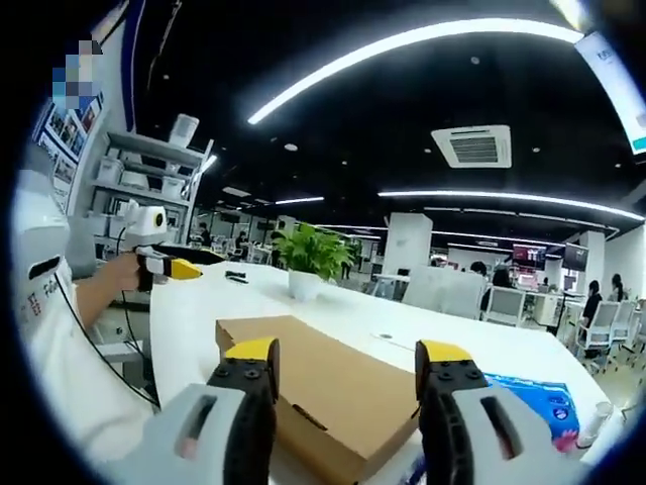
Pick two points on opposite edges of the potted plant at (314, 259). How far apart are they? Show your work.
True size ≈ 28.7 cm
Opposite edges: (286, 267), (348, 250)
Apparent size = √((348 - 286)² + (267 - 250)²) = 64 px
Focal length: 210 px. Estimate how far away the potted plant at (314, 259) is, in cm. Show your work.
Depth = focal length · true size / apparent size = 210 · 28.7 / 64 = 94.2 cm
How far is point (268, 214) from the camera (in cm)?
573.3
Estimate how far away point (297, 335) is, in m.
0.301
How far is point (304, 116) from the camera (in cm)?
249.2
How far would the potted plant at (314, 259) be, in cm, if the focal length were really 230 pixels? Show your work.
Depth = focal length · true size / apparent size = 230 · 28.7 / 64 = 103.1 cm
